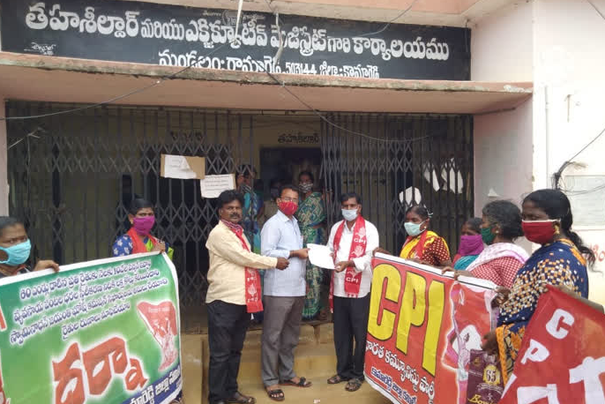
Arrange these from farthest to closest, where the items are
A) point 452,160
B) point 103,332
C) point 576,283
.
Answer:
point 452,160
point 103,332
point 576,283

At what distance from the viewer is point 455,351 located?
2.80 meters

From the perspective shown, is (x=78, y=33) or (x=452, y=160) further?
(x=452, y=160)

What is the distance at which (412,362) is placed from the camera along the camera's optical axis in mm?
3278

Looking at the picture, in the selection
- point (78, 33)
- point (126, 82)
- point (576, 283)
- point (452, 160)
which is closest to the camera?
point (576, 283)

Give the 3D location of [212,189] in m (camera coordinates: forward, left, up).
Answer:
(5.00, 0.93, 0.13)

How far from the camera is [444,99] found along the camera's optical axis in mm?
4790

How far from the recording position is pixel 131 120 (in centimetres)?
474

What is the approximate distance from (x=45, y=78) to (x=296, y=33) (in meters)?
2.59

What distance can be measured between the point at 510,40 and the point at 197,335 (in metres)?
4.62

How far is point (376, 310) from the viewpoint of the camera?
151 inches

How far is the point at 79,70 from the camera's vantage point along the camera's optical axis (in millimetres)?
3523

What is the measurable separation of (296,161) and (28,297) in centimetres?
577

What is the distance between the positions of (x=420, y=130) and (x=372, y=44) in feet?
3.81

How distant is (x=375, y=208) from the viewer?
607 centimetres

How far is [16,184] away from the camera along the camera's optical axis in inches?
182

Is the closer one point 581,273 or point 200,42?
point 581,273

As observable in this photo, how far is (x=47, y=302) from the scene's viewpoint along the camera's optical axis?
2278 mm

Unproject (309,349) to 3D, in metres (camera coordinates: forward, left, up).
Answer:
(4.90, -0.08, -1.53)

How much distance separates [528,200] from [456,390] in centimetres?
120

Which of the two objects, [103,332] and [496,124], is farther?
[496,124]

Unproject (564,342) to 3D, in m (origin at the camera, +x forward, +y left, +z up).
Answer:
(1.95, -1.09, -0.58)

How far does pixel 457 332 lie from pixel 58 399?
2.14m
